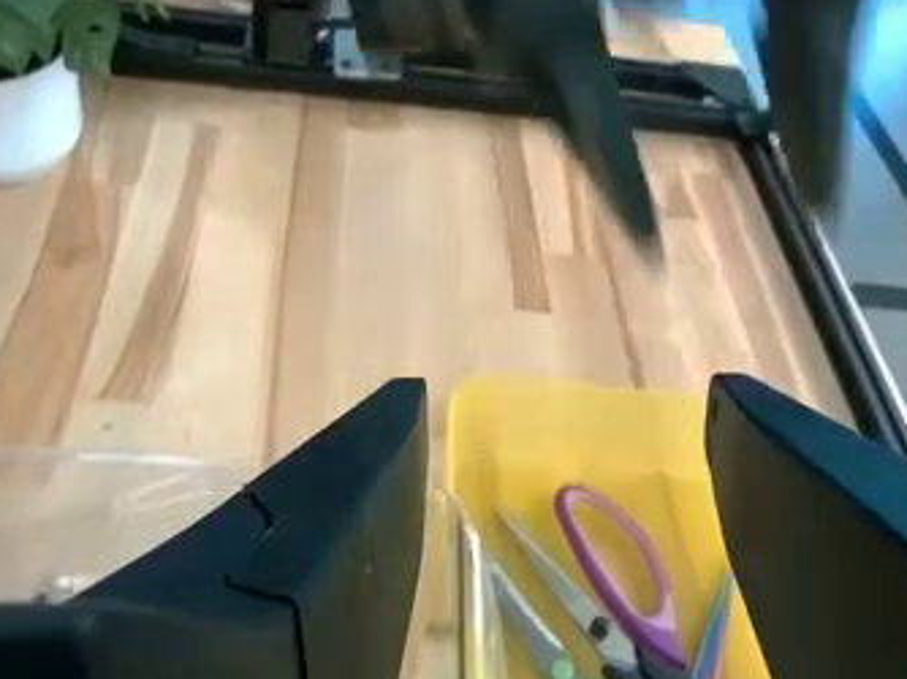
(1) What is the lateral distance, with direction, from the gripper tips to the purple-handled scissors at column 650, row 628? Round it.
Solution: Looks like 0.06 m right.
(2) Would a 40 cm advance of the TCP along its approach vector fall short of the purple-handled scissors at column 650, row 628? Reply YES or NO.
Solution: NO.
